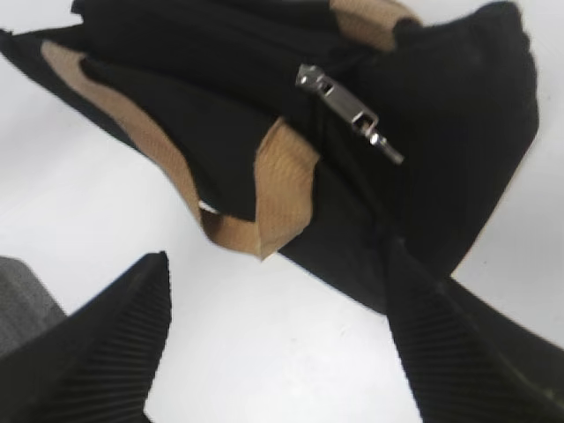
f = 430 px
[INFO] the surface at x=176, y=367 or the surface at x=111, y=147 farther away: surface at x=111, y=147
[INFO] estimated depth of the surface at x=307, y=389 (centimetres): 32.9
[INFO] the surface at x=431, y=383 depth estimate (centimetres): 9.4
[INFO] range to the surface at x=435, y=150 (centimetres): 28.5
[INFO] range the surface at x=307, y=389 to the surface at x=176, y=367 (centimetres): 12.1
[INFO] the surface at x=129, y=254 distance from viewpoint (centimetres): 41.2
